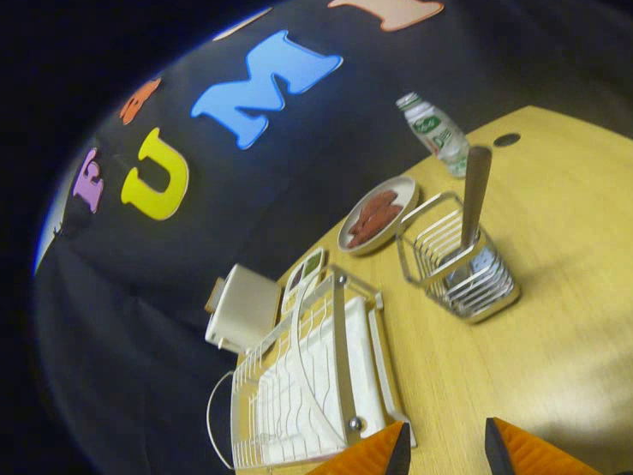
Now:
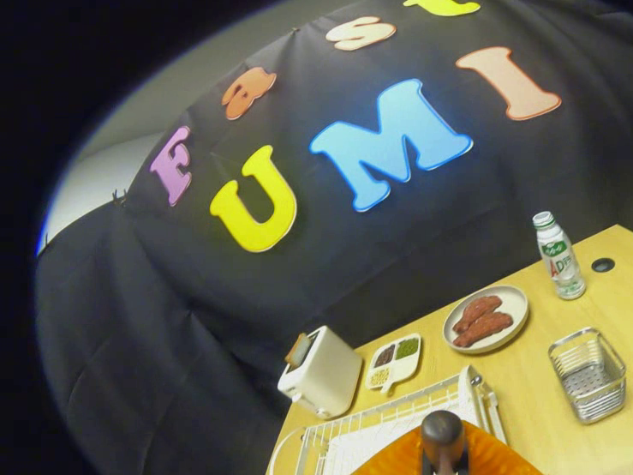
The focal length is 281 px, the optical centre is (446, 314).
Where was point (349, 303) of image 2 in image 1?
[260, 235]
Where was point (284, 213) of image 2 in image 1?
[179, 176]
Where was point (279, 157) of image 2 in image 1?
[166, 133]
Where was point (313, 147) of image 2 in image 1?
[194, 113]
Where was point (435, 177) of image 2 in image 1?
[309, 97]
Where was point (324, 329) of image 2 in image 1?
[235, 268]
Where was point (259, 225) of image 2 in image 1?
[161, 194]
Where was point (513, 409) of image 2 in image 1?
[397, 311]
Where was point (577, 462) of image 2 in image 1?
[463, 372]
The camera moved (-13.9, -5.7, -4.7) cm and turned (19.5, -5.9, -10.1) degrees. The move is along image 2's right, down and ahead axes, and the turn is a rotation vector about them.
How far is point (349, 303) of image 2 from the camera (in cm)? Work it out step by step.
In image 1: (260, 235)
Lens distortion: too large to triangulate
Depth by eye ≈ 77.1 cm
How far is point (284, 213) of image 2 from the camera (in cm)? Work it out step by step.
In image 1: (179, 176)
Lens distortion: too large to triangulate
Depth by eye ≈ 61.1 cm
